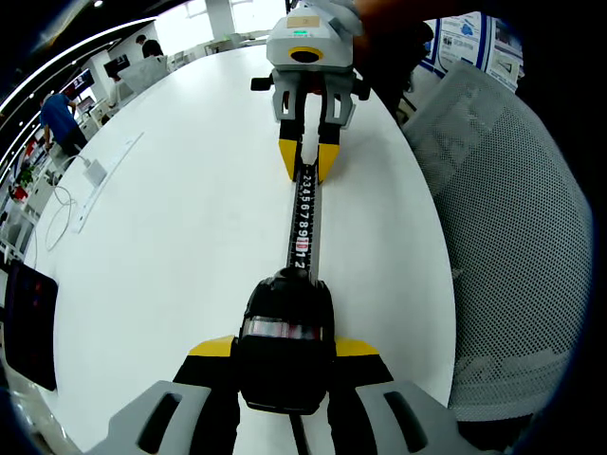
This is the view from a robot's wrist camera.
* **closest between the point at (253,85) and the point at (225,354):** the point at (225,354)
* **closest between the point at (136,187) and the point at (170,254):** the point at (170,254)
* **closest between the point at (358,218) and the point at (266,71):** the point at (358,218)
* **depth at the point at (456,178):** 8 inches
